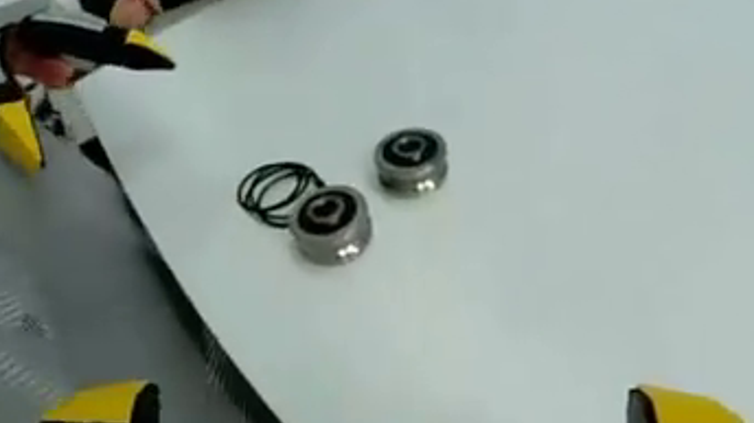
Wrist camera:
**Give your best guess for how wide one of the wheels is.**
about 4.1 cm

